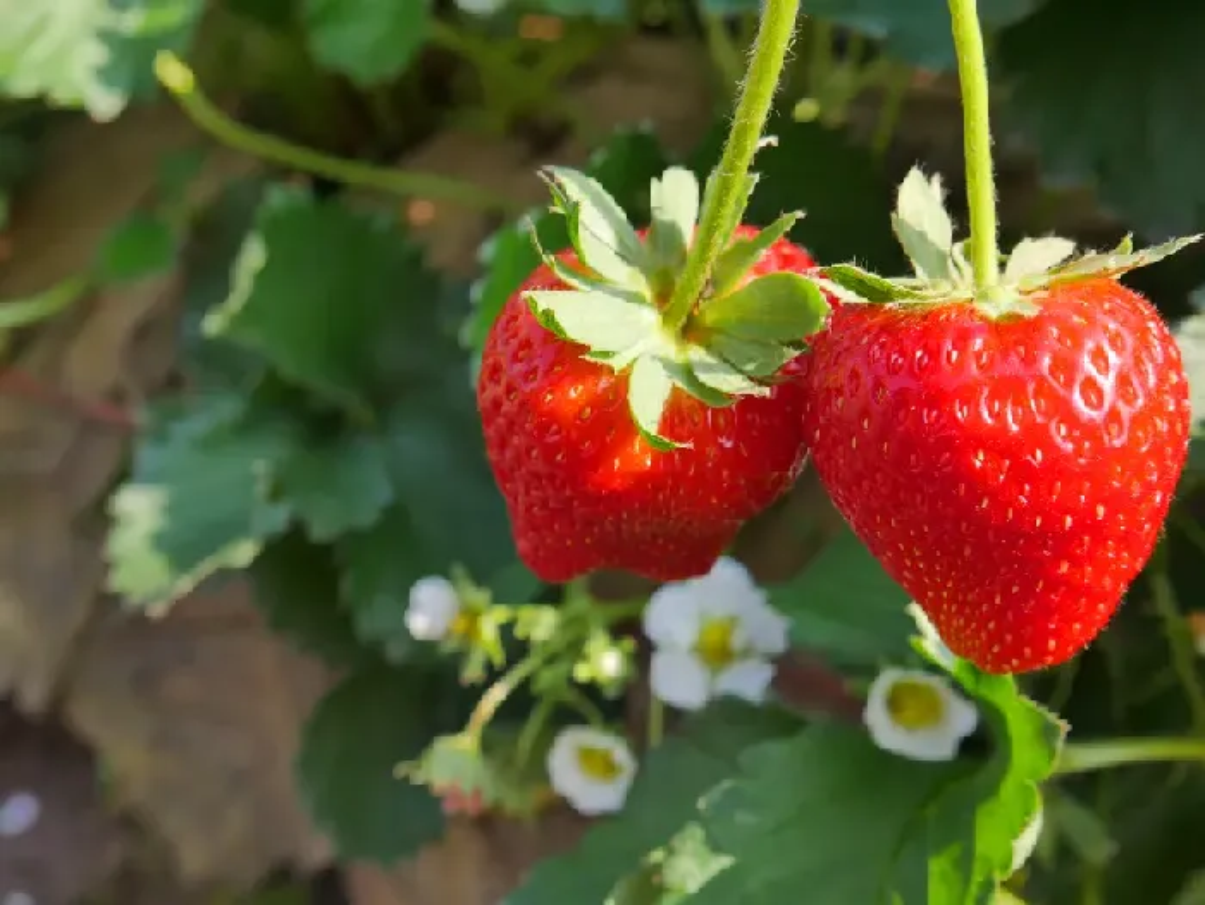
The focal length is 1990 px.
[request] Say how far the serrated leaf near 327,298 is from the ripe strawberry near 1004,444. (in cm)
[reply] 16.0
[request] How far away does pixel 591,776 sit from the point where this was shot in cm?
[reply] 27.8
[request] Depth check: which is nearer the camera, pixel 116,178 or the small green leaflet near 925,226?
[reply] small green leaflet near 925,226
[request] What is the distance between the camera and the ripe strawberry near 1004,444 in cm?
[reply] 17.0
[request] How far is the strawberry calyx near 956,270 from where the picture was taken in cm?
[reply] 17.8
